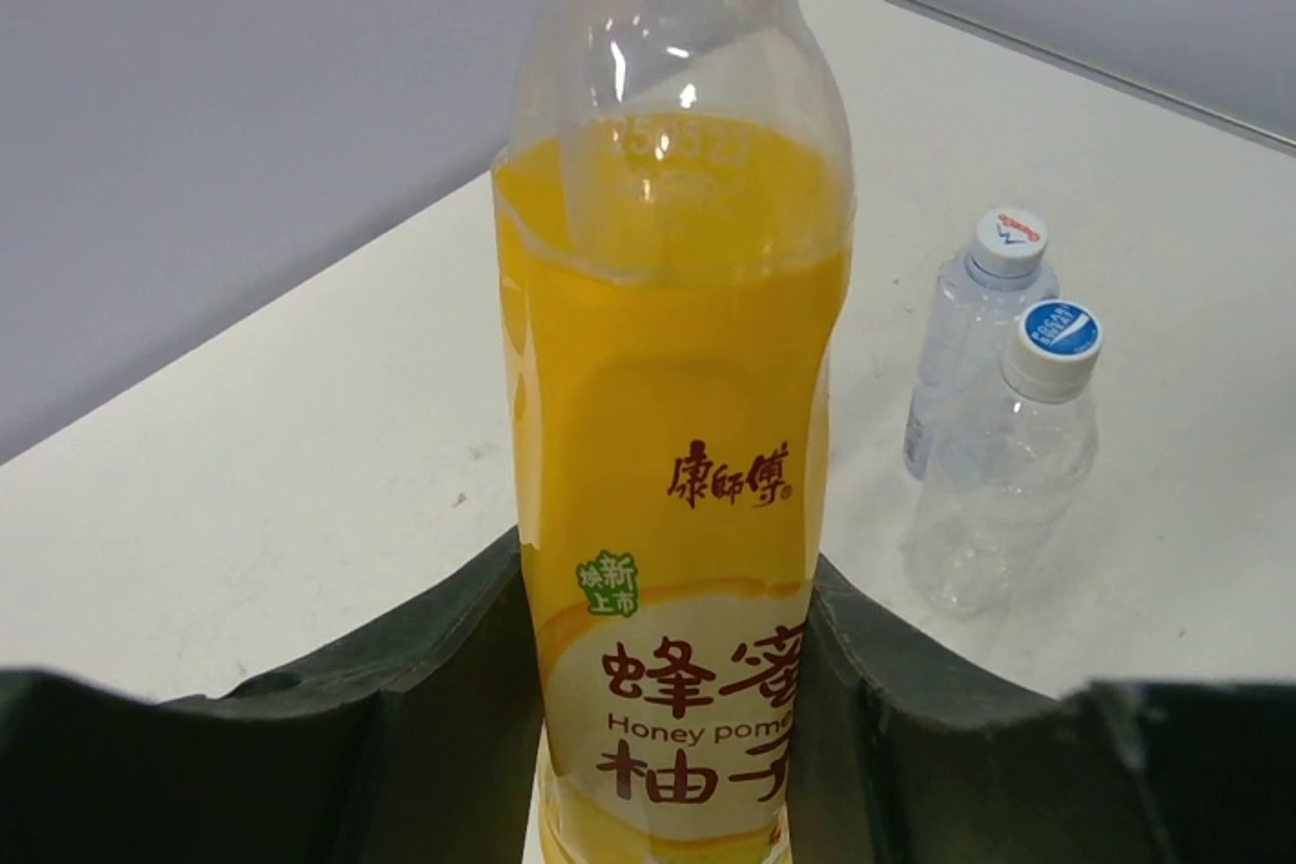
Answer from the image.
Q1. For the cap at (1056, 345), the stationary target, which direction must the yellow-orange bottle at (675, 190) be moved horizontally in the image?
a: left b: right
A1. b

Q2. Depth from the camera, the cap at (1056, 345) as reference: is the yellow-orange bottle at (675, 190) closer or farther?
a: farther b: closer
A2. b

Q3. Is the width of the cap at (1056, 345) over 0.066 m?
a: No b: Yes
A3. a

